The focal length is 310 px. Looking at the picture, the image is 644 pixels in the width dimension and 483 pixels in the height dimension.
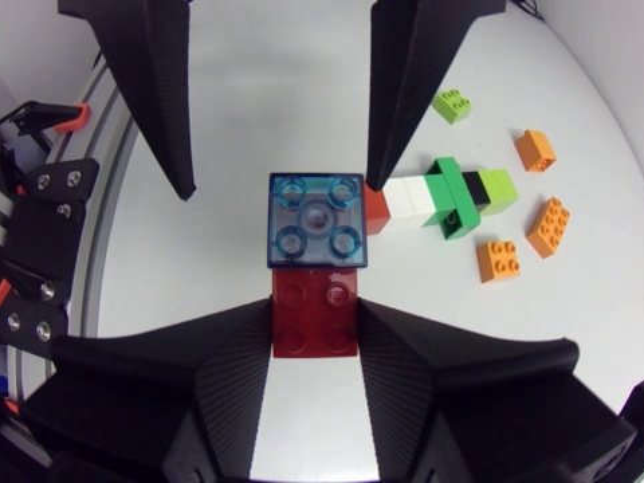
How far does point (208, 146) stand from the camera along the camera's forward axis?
9.88 inches

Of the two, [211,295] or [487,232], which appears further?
[487,232]

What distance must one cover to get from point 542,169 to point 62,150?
510 mm

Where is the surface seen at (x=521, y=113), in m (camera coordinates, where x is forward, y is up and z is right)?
(0.326, 0.171, 0.274)

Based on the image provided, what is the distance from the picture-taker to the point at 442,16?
6.5 centimetres

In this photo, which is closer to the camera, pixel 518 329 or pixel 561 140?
pixel 518 329

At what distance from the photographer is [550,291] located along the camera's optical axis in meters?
0.24

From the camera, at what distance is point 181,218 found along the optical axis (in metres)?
0.23

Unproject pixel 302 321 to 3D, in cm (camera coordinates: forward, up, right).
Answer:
(11.3, -3.0, -0.7)

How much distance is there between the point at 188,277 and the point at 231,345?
0.553 feet

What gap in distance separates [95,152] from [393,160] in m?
0.24

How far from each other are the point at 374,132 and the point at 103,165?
0.22 metres

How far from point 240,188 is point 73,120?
7.18 inches

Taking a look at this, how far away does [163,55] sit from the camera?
6.7cm

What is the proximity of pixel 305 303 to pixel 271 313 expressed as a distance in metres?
0.01

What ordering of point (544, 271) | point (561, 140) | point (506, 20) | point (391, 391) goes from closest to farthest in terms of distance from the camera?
point (391, 391) < point (544, 271) < point (561, 140) < point (506, 20)

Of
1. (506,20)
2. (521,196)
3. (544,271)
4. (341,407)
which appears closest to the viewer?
(341,407)

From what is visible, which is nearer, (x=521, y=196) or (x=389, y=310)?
(x=389, y=310)

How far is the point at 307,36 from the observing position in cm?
32.5

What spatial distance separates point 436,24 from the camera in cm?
6.6

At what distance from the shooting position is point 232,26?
1.062 feet

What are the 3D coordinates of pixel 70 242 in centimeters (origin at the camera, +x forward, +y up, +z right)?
(15.9, -0.3, -17.5)

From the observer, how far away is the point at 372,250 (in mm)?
234
